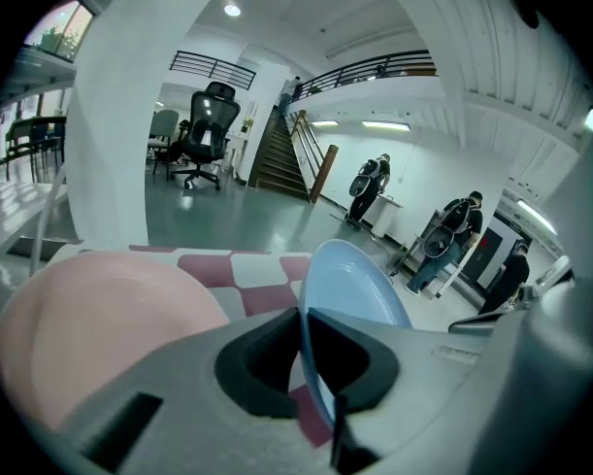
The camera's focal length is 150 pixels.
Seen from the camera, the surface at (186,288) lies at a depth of 0.13 m.
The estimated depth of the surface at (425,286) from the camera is 1.92 m.
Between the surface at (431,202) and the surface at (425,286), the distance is 1.55 m.
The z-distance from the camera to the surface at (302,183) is 3.20 m.
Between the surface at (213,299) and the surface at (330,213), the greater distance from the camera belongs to the surface at (330,213).
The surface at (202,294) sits 0.13 m from the camera.
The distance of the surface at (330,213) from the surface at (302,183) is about 0.98 m.
